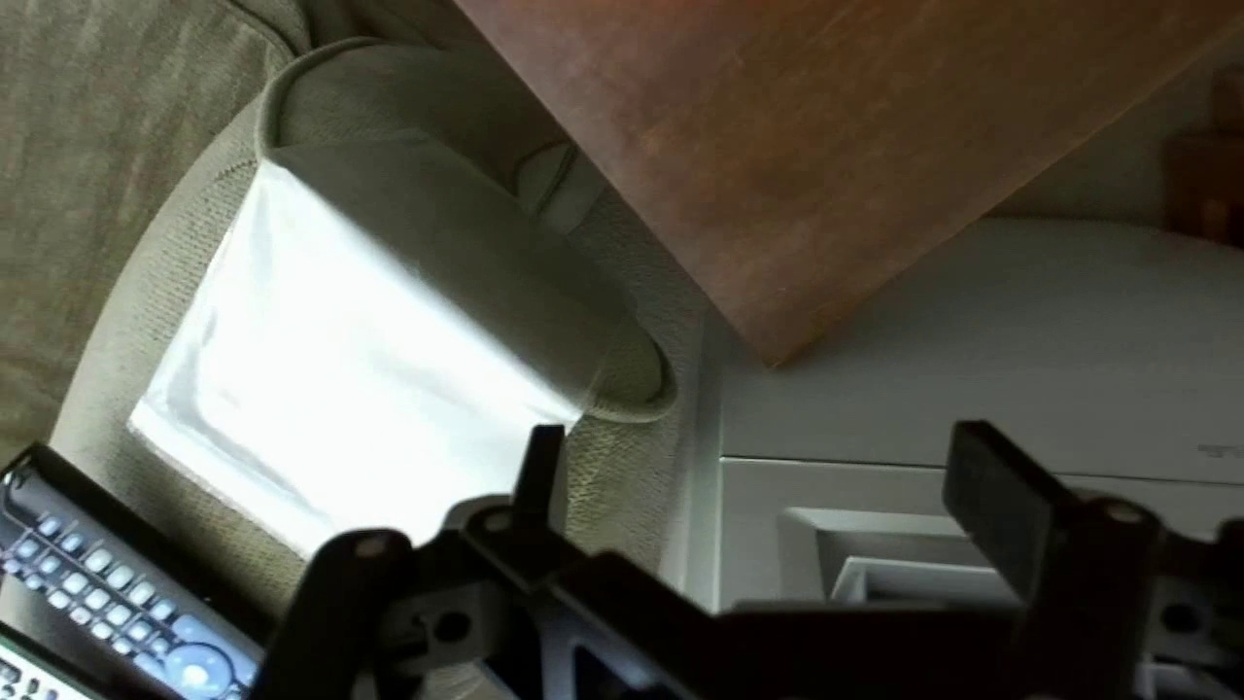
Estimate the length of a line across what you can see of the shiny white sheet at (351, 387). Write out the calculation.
Actual span ≈ 18.2 cm
Opposite edges: (258, 521), (493, 187)
Span in the image = √((493 − 258)² + (521 − 187)²) = 408 px
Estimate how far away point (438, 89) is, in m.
0.434
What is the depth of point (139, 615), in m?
0.268
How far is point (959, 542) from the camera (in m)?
0.274
